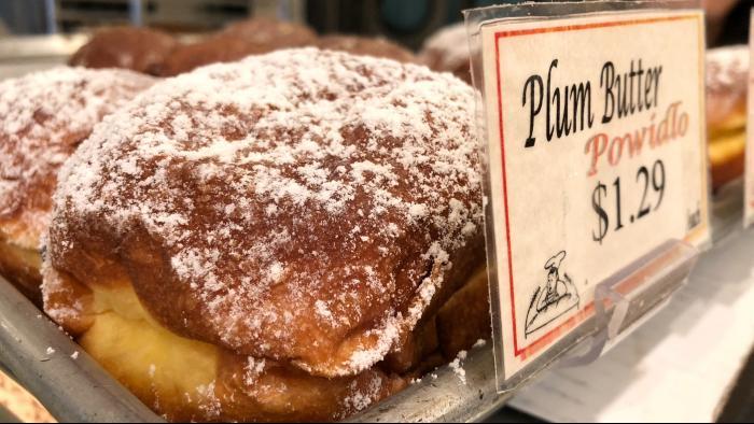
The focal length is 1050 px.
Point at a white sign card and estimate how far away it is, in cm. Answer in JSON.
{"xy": [586, 161], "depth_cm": 21.4}
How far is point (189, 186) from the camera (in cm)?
19.5
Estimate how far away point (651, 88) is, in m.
0.24
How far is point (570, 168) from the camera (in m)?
0.21
